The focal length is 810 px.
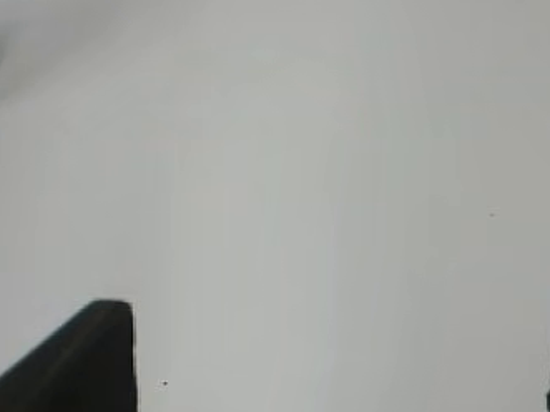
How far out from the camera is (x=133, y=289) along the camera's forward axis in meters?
0.395

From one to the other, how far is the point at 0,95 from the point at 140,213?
0.119m

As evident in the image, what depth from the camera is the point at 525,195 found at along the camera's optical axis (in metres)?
0.409

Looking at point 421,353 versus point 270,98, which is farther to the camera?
point 270,98

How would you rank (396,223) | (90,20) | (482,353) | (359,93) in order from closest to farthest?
1. (482,353)
2. (396,223)
3. (359,93)
4. (90,20)

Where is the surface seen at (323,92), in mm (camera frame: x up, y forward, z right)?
(64, 459, 27)

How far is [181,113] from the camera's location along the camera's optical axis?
1.497 ft

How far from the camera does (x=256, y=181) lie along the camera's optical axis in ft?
1.397

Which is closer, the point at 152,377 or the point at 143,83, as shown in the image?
the point at 152,377

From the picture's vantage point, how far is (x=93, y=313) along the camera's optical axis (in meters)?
0.113

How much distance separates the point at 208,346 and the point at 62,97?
0.588 ft

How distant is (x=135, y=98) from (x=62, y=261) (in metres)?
0.107

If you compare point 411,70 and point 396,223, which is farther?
point 411,70

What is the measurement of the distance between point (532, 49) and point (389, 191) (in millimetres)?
135

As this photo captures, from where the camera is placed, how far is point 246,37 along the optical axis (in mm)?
489

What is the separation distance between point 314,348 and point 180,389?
6.1cm

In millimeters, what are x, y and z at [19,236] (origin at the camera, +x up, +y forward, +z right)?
(-15, 417, -124)

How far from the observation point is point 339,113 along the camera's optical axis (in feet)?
1.472

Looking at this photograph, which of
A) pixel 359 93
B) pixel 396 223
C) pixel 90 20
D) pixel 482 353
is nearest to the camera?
pixel 482 353

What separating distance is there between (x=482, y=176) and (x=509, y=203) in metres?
0.021

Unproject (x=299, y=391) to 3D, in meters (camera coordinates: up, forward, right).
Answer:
(-0.081, 0.359, 0.011)

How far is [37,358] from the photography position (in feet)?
0.334

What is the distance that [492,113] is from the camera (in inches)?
17.36
